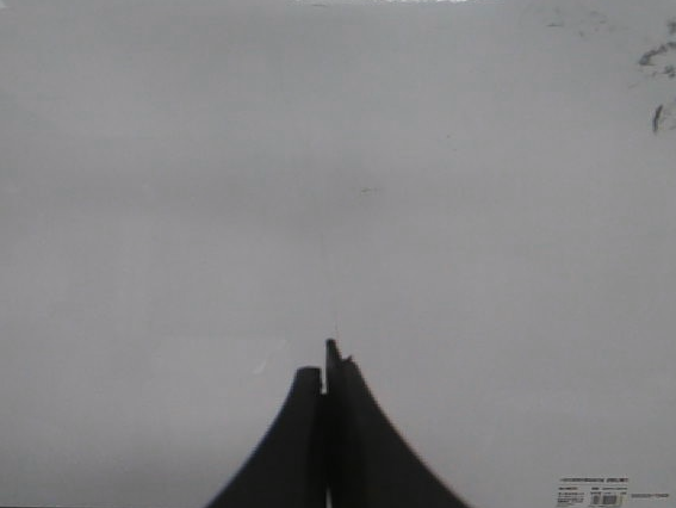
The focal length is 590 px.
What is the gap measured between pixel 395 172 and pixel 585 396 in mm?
198

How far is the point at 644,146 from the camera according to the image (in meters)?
0.322

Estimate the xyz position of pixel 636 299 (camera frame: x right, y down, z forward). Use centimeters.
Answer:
(17.8, 2.7, 36.0)

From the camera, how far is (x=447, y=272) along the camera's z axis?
356mm

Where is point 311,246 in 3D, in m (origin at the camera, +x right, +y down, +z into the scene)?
(-0.016, -0.005, 0.351)

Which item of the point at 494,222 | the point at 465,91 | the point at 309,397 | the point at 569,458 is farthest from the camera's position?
the point at 569,458

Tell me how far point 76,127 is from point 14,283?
0.372 feet

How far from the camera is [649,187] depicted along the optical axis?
0.331 meters

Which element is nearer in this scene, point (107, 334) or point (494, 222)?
point (494, 222)

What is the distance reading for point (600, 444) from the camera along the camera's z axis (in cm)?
40.7

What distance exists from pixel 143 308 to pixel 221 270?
0.058 m

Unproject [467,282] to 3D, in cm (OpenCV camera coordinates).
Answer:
(7.9, 1.7, 35.8)

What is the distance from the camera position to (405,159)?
328mm

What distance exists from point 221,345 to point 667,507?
0.336 metres

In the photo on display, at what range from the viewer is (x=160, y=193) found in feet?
1.110

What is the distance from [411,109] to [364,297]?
0.118m

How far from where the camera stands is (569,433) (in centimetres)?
40.4

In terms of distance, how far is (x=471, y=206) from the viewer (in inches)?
13.32

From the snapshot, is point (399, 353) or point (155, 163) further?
point (399, 353)

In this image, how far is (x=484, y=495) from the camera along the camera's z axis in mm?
430

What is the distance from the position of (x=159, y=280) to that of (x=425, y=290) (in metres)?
0.164

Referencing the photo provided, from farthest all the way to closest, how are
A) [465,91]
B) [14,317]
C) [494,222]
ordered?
[14,317], [494,222], [465,91]

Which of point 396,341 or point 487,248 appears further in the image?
point 396,341
